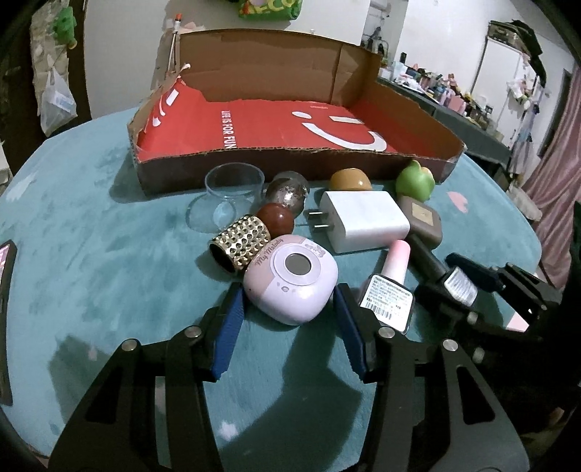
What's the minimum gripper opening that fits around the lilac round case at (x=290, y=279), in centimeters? roughly 4.4 centimeters
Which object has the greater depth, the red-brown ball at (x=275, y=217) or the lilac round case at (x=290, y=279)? the red-brown ball
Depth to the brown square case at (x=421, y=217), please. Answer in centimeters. roughly 16.7 centimeters
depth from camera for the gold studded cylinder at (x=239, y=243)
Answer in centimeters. roughly 12.2 centimeters
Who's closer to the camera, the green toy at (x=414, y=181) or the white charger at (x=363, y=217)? the white charger
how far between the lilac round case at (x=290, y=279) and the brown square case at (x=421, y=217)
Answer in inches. roughly 5.2 inches
